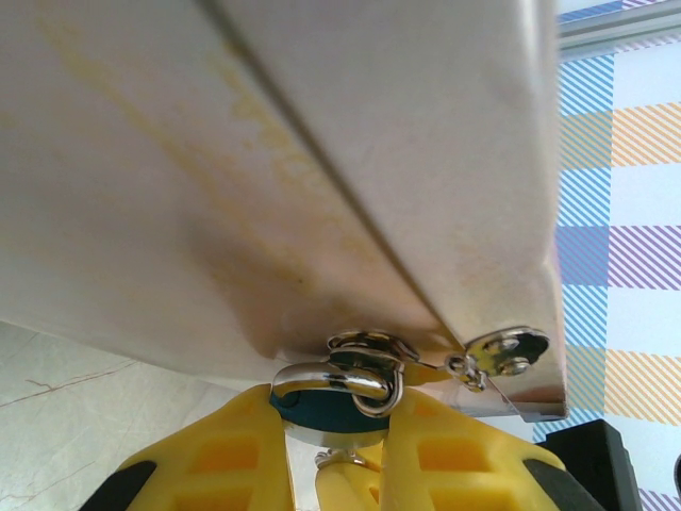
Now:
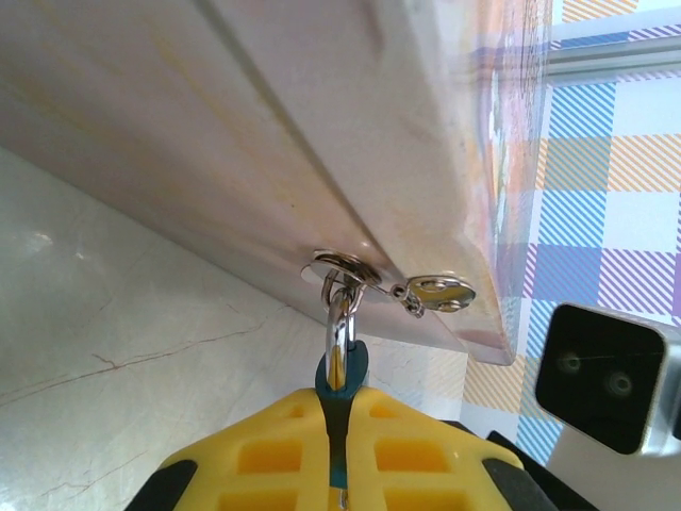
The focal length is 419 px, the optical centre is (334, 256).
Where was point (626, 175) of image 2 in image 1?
[630, 149]
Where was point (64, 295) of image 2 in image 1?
out of view
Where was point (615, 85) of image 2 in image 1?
[613, 57]
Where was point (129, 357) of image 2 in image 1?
[66, 379]
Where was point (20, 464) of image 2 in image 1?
out of view
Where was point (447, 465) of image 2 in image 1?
on the gripper
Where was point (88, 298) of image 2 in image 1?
[17, 331]
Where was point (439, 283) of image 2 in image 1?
moved
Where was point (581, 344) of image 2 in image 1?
moved
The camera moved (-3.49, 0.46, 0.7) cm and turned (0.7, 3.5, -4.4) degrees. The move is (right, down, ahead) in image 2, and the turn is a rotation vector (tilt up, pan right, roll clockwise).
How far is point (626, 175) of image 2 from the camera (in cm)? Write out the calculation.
Same point in image 1: (630, 149)
Lens distortion: small
Without the rotation = (630, 149) rotated by (-0.7, -3.5, 4.4) degrees = (599, 180)
Parallax in x = 599 - 626 = -27 px
Pixels from centre = 599 - 334 = 265 px
Depth = (focal length × move right - pixels from centre × move ahead) / parallax = (419 × (-3.49) - 265 × 0.7) / (-27) = (-1462.31 - 185.5) / (-27) = -1647.81 / (-27) = 61.0 cm
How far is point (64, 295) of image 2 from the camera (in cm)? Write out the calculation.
Same point in image 1: out of view, so can't triangulate
Depth by eye ≈ 9.4 cm
